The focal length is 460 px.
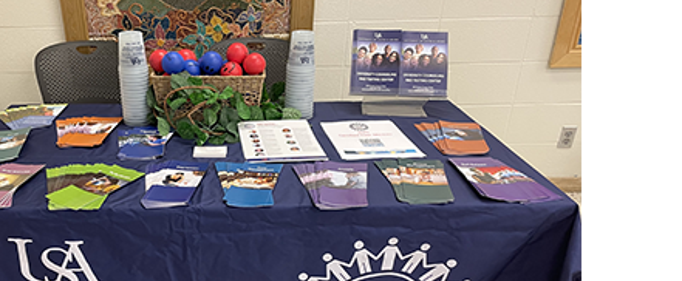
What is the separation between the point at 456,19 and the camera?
7.83ft

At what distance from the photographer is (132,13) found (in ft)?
6.39

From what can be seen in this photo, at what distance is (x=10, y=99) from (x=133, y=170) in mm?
1454

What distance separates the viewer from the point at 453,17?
2378mm

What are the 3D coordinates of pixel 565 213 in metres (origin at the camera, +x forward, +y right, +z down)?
(1.11, 0.45, 0.16)

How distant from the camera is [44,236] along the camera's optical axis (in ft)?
2.82

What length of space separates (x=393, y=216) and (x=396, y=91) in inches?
26.9

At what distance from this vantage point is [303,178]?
1088 mm

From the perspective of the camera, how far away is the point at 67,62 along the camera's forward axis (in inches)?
69.0

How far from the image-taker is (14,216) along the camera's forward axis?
2.72 feet

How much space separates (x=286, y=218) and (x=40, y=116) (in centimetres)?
95

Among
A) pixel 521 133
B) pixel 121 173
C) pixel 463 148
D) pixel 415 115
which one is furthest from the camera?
pixel 521 133

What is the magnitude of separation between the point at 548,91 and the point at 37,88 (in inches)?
99.4

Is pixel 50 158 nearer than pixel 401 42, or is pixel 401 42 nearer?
pixel 50 158

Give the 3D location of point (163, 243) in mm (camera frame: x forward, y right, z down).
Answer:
(938, -378, 222)

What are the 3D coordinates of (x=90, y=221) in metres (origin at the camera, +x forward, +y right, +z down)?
(0.87, -0.52, 0.17)

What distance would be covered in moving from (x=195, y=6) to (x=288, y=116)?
876mm

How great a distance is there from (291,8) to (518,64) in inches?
45.4

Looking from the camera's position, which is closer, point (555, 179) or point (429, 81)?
point (429, 81)

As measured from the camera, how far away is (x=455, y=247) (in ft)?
3.59

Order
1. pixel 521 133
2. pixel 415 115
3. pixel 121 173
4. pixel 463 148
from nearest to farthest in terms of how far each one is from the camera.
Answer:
pixel 121 173 < pixel 463 148 < pixel 415 115 < pixel 521 133

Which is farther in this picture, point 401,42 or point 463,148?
point 401,42

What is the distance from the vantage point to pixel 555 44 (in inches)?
100
